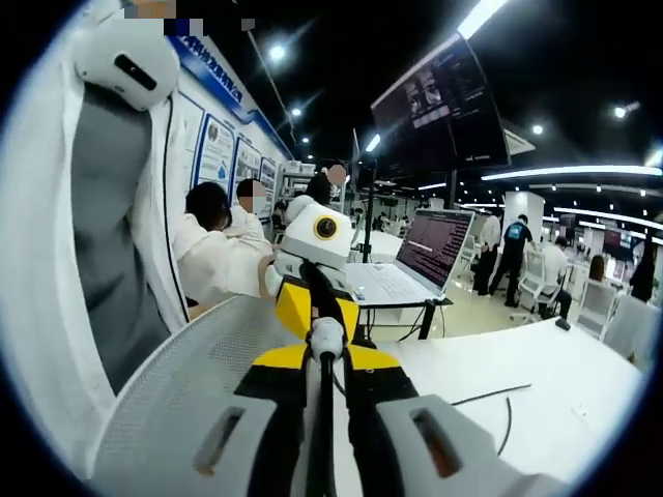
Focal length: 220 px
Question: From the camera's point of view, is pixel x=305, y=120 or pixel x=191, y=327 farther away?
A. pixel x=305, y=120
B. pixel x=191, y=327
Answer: A

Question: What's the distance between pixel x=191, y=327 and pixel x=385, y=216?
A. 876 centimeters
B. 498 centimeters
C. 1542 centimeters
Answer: B

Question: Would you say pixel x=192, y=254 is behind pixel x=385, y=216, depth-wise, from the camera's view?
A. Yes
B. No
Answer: B

